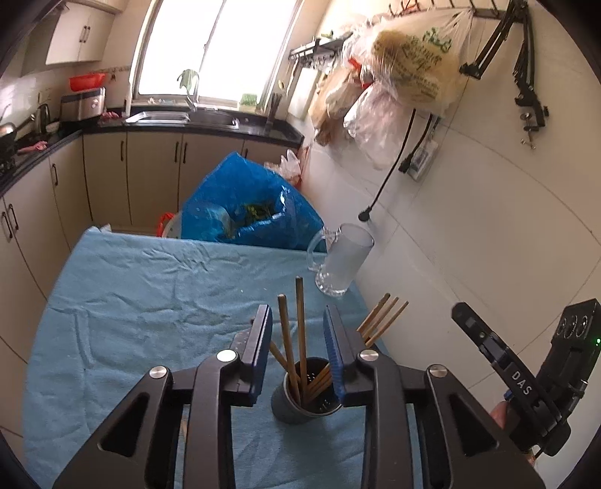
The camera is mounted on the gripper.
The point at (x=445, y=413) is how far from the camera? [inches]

1.9 inches

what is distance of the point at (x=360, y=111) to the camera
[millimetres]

530 millimetres

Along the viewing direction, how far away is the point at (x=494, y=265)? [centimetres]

32.7 centimetres

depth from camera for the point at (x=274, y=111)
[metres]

1.529 metres

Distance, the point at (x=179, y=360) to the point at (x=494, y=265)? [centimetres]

58.5 centimetres

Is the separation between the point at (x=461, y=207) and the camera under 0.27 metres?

no

